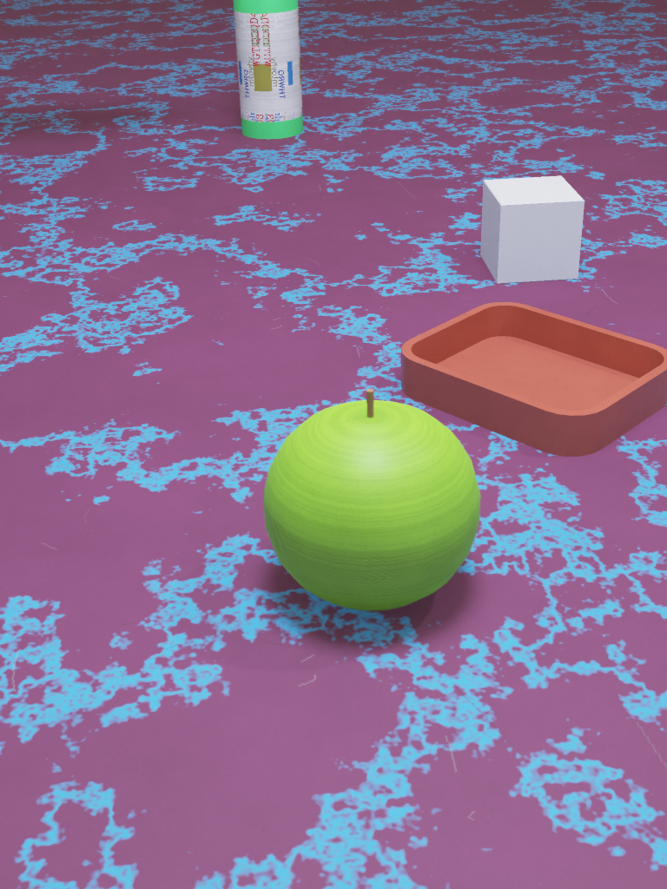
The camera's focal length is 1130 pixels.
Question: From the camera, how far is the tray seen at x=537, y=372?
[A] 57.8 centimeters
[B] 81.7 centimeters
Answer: [A] 57.8 centimeters

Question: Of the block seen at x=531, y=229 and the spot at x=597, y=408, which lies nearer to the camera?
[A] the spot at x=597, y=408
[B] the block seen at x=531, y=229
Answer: [A] the spot at x=597, y=408

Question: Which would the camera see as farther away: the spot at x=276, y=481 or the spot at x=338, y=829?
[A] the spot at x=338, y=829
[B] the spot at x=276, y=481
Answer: [B] the spot at x=276, y=481

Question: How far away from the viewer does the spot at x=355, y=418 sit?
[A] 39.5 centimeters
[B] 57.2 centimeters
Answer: [A] 39.5 centimeters

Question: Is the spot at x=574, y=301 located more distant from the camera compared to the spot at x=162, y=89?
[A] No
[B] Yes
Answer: [A] No

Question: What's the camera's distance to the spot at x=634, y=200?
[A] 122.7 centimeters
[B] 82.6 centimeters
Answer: [B] 82.6 centimeters

